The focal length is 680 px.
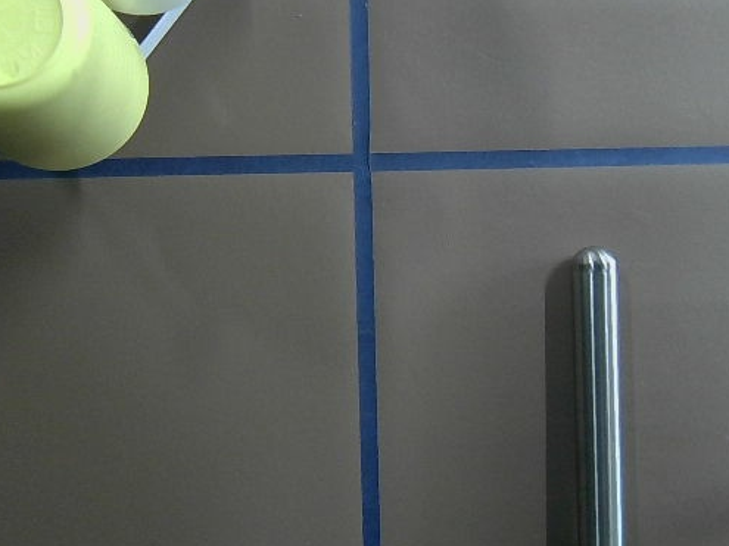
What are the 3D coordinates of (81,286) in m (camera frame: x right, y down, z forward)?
(-0.153, 0.007, 0.376)

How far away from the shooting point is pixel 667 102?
366mm

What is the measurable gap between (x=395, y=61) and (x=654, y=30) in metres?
0.14

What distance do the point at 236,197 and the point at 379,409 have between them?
0.460ft

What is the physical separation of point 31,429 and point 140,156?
0.16m

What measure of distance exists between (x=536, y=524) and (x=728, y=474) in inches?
4.44

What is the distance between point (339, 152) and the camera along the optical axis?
0.37 m

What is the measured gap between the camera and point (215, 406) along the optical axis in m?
0.38

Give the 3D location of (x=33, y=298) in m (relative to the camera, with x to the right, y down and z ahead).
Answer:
(-0.179, 0.013, 0.376)

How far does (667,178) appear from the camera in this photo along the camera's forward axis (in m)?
0.37

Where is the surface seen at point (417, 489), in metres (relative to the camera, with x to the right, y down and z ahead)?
(0.030, 0.121, 0.387)

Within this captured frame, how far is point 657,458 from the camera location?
0.39 metres

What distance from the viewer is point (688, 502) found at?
15.28 inches

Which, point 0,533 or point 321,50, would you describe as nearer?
point 321,50

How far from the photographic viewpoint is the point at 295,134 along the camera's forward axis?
0.37 metres

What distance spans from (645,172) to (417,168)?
12.5 cm

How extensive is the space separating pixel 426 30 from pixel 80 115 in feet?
0.63

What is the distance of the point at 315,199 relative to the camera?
1.219ft

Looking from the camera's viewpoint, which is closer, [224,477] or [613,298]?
[613,298]

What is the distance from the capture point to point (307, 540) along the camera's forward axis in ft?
1.28
